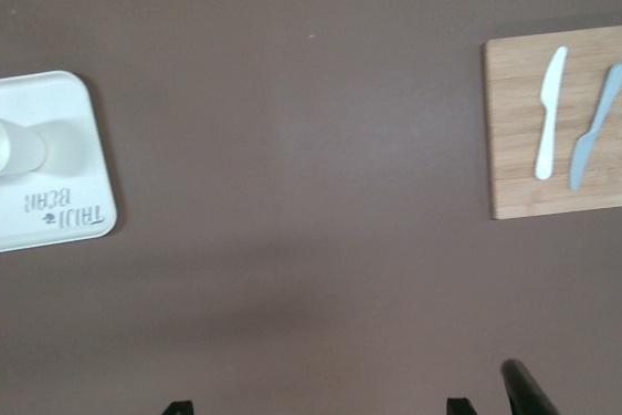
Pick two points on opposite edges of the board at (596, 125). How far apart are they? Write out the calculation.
Actual size ≈ 23.7 cm
Opposite edges: (587, 30), (605, 207)
Size in pixels = √((605 − 587)² + (207 − 30)²) = 178 px
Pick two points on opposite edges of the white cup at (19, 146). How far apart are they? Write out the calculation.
Actual size ≈ 6.2 cm
Opposite edges: (19, 125), (19, 173)
Size in pixels = 173 − 125 = 48 px
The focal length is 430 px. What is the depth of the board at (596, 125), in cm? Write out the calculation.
Distance from the camera = focal length × actual size ÷ size in pixels = 430 × 23.7 ÷ 178 = 57.3 cm
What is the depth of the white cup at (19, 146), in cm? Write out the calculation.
Distance from the camera = focal length × actual size ÷ size in pixels = 430 × 6.2 ÷ 48 = 55.5 cm
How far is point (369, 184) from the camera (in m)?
0.595
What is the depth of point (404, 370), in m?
0.641
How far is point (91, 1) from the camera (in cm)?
54.8
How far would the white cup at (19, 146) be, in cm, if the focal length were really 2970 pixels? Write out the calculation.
Distance from the camera = focal length × actual size ÷ size in pixels = 2970 × 6.2 ÷ 48 = 383.6 cm
